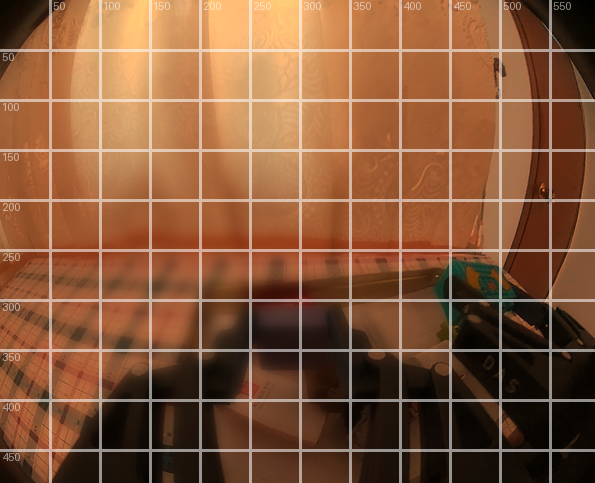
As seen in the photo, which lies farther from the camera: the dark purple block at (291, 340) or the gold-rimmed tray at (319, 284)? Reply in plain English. I'd go with the gold-rimmed tray.
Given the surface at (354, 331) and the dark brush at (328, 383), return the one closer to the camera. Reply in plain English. The surface at (354, 331) is closest.
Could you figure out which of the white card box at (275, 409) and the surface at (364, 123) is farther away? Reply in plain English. The surface at (364, 123) is further away.
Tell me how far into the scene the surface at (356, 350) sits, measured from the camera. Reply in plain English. The surface at (356, 350) sits about 7.9 centimeters away.
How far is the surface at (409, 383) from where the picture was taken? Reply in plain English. It's roughly 6.2 centimeters from the lens.
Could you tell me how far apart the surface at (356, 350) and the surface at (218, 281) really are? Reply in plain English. Best guess: 25.4 centimeters.
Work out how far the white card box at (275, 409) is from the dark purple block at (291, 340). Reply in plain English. Looks like 6.4 centimeters.
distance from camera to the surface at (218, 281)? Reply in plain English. The camera is 30.1 centimeters from the surface at (218, 281).
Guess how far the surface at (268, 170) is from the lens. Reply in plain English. 29.1 centimeters, roughly.
